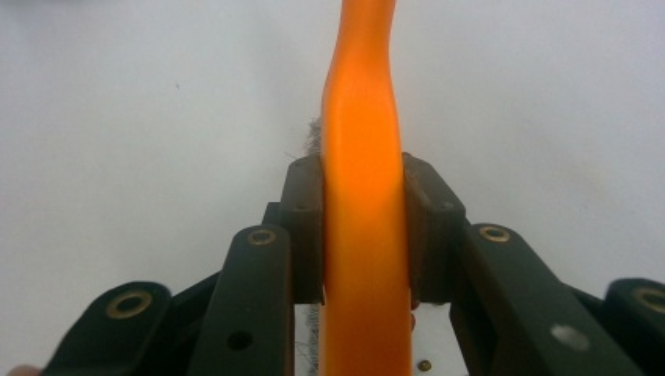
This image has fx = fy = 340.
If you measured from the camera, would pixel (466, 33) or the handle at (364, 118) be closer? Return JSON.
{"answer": "handle at (364, 118)"}

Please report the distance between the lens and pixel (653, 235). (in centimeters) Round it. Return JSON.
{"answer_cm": 16}

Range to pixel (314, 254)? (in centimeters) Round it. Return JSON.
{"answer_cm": 8}

